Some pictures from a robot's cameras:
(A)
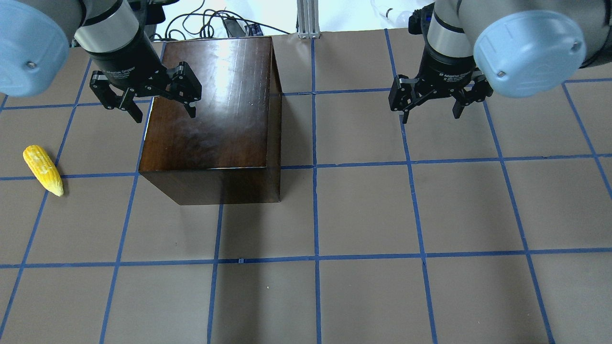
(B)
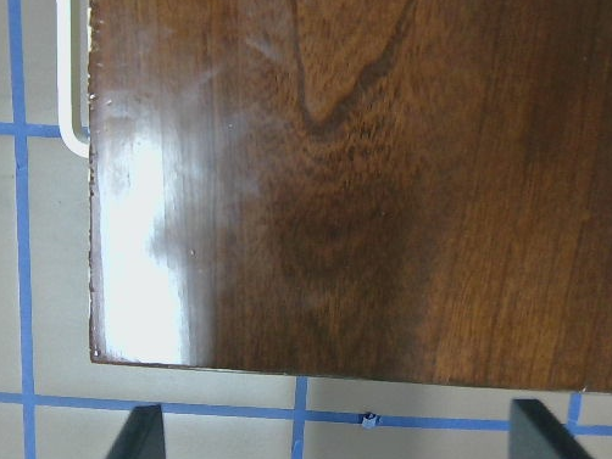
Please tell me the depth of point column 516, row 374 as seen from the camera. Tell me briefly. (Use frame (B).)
The camera is 26.9 cm from point column 516, row 374.
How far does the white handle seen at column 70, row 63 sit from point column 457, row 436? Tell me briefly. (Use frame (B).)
About 45.6 cm.
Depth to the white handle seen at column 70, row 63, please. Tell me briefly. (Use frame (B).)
It's about 28.8 cm away.
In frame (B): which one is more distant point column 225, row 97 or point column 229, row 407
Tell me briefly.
point column 229, row 407
